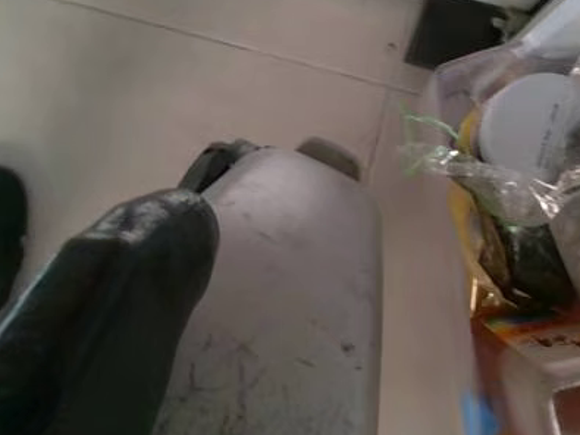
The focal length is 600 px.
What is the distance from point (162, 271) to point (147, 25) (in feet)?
1.757

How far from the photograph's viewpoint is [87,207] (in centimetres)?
58.6

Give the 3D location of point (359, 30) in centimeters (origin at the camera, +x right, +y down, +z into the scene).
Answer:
(6.6, -17.7, 54.6)

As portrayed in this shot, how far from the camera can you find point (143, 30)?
0.568 m

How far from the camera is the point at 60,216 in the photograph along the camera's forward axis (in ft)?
1.924

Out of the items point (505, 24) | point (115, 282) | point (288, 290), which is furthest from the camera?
point (505, 24)

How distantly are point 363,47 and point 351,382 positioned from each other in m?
0.472

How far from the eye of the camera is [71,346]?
6.4 cm

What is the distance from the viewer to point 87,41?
0.574 meters

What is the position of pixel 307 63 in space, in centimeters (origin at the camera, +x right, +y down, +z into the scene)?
(1.8, -14.7, 55.8)

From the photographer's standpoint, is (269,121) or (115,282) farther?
(269,121)

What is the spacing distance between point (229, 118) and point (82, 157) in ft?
0.473

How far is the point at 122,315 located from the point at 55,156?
55.7cm

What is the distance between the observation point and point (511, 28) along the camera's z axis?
0.499 metres

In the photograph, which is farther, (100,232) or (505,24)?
(505,24)

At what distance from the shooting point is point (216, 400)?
10.3 cm

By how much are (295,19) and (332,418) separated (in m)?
0.493

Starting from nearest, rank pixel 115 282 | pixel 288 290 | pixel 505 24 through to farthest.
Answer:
1. pixel 115 282
2. pixel 288 290
3. pixel 505 24

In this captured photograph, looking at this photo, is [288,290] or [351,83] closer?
[288,290]

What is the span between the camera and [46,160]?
1.919ft

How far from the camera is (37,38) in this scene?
57.7 cm

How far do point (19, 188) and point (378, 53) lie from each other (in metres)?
0.358

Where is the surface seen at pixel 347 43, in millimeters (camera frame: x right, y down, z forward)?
(55, -165, 550)
